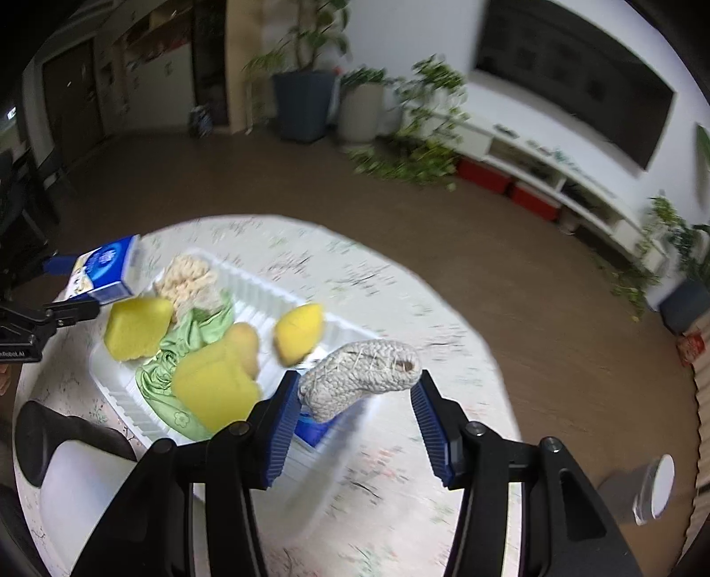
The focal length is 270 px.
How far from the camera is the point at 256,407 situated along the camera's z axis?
0.091 metres

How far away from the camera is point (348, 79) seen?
114.8cm

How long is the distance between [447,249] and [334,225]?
0.486 m

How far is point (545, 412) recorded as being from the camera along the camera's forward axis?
0.692 meters

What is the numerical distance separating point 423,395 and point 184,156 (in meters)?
2.288

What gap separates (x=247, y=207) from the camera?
114.5 cm

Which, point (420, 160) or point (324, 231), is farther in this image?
point (420, 160)

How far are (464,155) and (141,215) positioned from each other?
192.2 centimetres

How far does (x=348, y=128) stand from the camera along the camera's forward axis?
4.570 ft

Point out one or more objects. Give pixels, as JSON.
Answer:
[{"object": "grey cylinder", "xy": [652, 488]}]

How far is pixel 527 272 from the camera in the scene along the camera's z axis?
106.5 cm

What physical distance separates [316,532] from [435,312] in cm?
25.1

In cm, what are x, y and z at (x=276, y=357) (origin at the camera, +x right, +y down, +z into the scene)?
(-7.5, 4.6, 24.7)

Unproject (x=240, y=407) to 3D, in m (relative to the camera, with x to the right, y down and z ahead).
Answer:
(-0.086, 0.073, 0.180)

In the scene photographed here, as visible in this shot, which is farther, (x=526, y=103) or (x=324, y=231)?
(x=526, y=103)

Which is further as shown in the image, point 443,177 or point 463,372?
point 443,177

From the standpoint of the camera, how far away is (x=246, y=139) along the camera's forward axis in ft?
5.494

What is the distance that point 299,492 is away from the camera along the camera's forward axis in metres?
0.178
